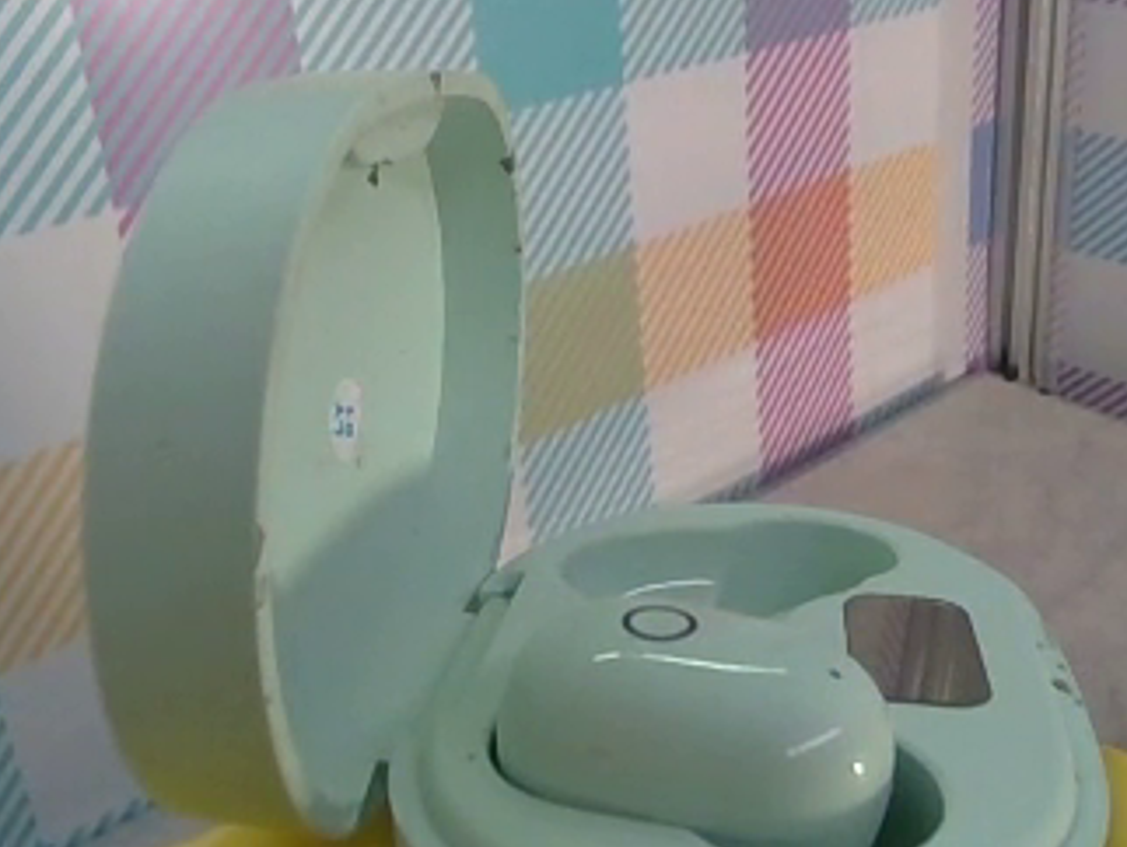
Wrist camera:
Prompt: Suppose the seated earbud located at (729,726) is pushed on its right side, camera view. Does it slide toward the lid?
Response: yes

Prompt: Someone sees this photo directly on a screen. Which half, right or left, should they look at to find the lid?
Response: left

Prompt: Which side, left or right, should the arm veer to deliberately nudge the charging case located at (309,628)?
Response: left

